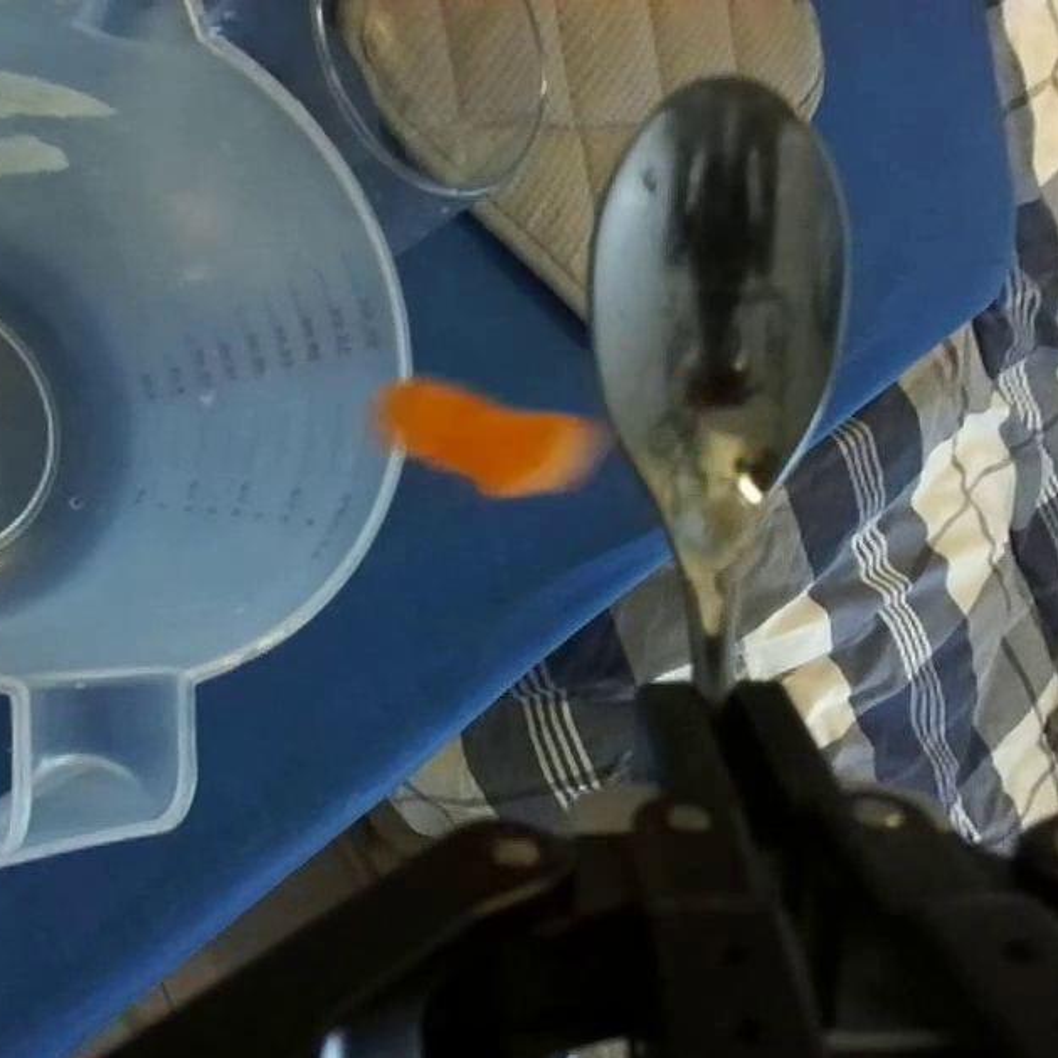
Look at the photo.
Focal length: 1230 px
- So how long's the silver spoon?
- approximately 74 millimetres
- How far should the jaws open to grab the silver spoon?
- approximately 32 millimetres
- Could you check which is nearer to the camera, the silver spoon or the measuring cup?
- the silver spoon
